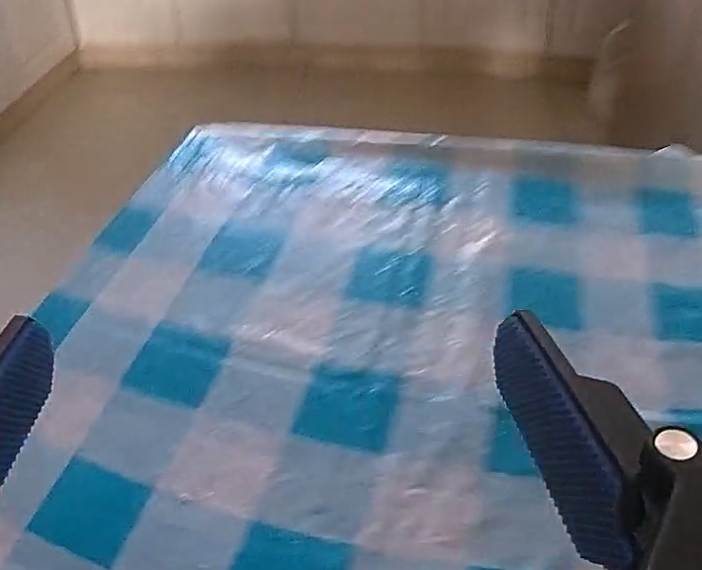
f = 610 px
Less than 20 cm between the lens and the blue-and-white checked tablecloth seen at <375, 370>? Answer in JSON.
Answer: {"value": false}
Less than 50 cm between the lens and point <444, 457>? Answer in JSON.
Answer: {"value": true}
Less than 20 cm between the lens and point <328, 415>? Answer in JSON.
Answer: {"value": false}
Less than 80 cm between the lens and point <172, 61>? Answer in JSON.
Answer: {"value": false}
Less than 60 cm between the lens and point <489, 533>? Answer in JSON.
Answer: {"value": true}
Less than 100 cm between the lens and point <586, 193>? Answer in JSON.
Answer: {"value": true}
